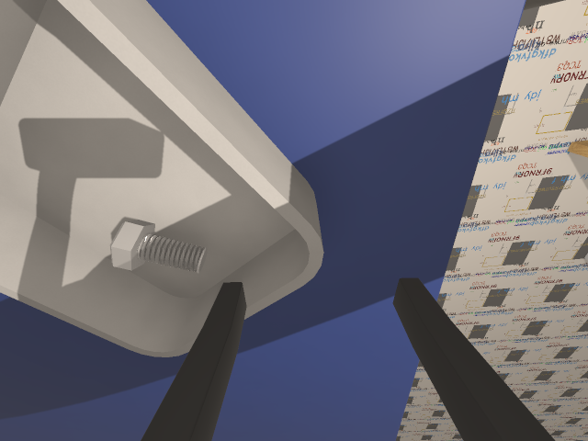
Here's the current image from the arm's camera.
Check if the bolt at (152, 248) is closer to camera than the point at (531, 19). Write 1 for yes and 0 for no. 1
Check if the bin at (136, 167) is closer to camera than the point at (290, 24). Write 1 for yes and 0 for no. 0
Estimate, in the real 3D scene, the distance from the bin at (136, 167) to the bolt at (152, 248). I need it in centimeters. 5.4 centimeters.
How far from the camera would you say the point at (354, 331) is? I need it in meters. 0.255 meters.
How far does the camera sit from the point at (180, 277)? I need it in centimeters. 20.8 centimeters.
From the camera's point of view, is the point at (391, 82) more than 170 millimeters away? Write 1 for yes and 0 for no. 0
